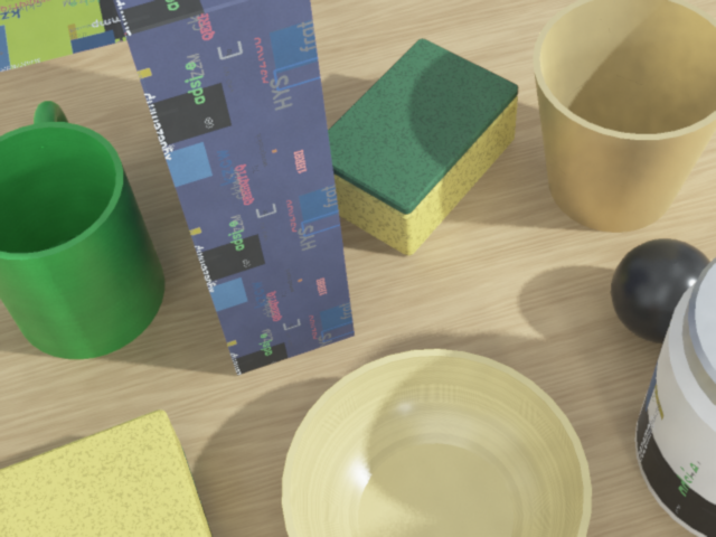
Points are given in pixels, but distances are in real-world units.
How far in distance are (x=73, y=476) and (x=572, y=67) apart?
28.7cm

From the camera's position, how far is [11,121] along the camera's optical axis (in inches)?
22.97

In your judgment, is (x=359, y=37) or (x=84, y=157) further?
(x=359, y=37)

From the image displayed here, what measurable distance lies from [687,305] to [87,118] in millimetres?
342

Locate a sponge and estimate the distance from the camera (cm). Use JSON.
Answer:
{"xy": [420, 143], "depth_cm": 50.5}

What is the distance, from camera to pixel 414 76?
529 mm

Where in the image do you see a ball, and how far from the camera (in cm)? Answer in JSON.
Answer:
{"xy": [655, 284], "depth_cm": 45.2}

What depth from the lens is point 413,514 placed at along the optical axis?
444mm

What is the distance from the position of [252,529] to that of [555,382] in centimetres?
14.5

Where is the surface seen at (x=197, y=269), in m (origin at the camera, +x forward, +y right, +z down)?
(0.523, -0.077, 0.000)

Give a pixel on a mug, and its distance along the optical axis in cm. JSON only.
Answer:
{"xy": [85, 273], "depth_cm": 44.9}

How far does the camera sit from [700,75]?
0.492 meters

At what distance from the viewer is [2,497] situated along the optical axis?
0.423m

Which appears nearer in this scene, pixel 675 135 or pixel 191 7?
pixel 191 7

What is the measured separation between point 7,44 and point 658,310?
1677 millimetres

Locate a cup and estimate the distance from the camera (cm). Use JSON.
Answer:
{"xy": [624, 91], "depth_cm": 52.7}

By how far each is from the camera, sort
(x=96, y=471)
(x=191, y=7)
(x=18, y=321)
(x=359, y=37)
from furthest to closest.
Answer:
(x=359, y=37)
(x=18, y=321)
(x=96, y=471)
(x=191, y=7)

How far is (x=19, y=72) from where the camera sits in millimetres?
604

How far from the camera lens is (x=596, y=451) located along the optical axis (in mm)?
458

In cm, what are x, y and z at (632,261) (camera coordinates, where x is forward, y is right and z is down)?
(46.3, 11.7, -0.3)

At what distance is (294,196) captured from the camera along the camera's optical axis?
0.400m
